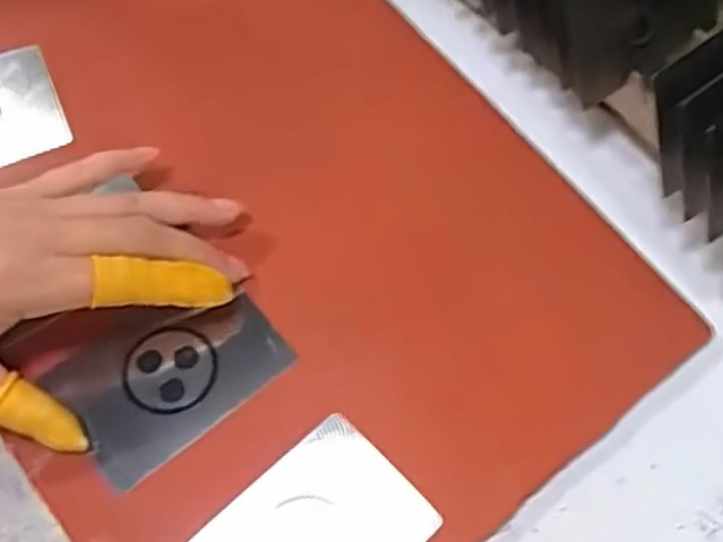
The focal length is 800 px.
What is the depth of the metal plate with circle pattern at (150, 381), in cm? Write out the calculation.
Endpoints: (92, 454), (270, 322)
True span ≈ 9.3 cm
Apparent span = √((270 - 92)² + (454 - 322)²) = 222 px
Depth = focal length × true span / apparent span = 800 × 9.3 / 222 = 33.5 cm
